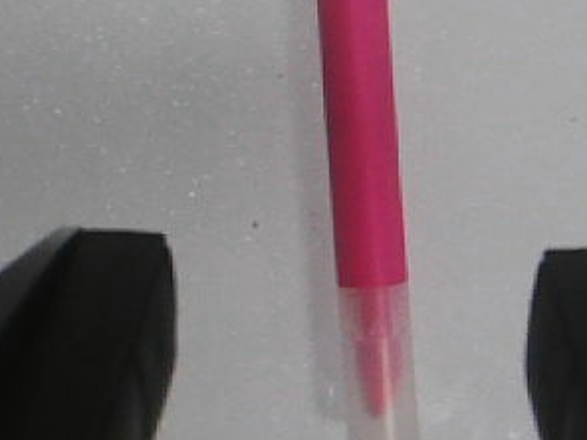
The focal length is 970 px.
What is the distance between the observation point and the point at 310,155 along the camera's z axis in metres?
0.218

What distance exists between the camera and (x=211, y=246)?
218 mm

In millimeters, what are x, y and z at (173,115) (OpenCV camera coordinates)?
(-27, -23, 217)

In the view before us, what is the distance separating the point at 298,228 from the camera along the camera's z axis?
0.716 ft

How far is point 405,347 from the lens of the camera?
0.721ft

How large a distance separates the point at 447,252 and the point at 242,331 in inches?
1.90

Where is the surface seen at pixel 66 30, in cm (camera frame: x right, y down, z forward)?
(-5.0, -4.2, 21.5)

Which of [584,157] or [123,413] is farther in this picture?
[584,157]

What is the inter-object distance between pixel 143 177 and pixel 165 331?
0.105 meters

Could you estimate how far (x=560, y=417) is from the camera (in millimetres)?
99

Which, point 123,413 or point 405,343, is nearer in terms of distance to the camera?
point 123,413

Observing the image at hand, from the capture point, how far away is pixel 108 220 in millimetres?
218

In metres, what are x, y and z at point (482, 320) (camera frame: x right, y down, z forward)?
(0.043, 0.022, 0.221)

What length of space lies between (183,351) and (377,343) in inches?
1.66

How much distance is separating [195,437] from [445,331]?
5.8cm

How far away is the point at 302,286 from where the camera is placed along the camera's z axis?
0.219 metres

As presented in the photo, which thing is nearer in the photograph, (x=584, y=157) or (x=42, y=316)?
(x=42, y=316)

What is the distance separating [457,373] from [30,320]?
0.139 m

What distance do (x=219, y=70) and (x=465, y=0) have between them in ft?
0.192

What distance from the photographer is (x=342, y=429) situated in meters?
0.221

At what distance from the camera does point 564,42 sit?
219 millimetres
